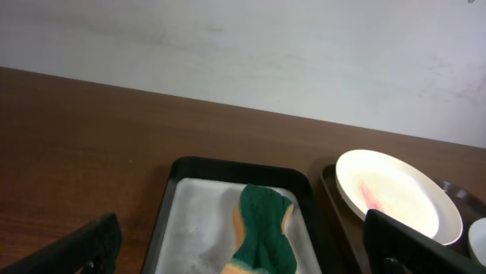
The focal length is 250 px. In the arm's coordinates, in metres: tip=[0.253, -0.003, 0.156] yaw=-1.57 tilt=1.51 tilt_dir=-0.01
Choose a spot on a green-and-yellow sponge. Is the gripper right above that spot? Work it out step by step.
Green-and-yellow sponge: pixel (263, 256)
Where the gripper would land: below the picture
Gap right in the picture ≈ 0.048 m
Gap up in the picture ≈ 0.088 m
Picture right, in the arm's axes = (cos(yaw), sin(yaw)) = (cos(-1.57), sin(-1.57)) = (0.001, -1.000)
Picture up, in the arm's axes = (-sin(yaw), cos(yaw)) = (1.000, 0.001)
Move = gap right · picture right + gap up · picture up = 0.048 · (0.001, -1.000) + 0.088 · (1.000, 0.001) = (0.088, -0.048) m
Target = tip + move = (0.253, -0.003) + (0.088, -0.048) = (0.341, -0.051) m
Distance to move = √(0.088² + (-0.048)²) = 0.100 m
Lined up (within 0.02 m)? 0.100 ≥ 0.02, so no
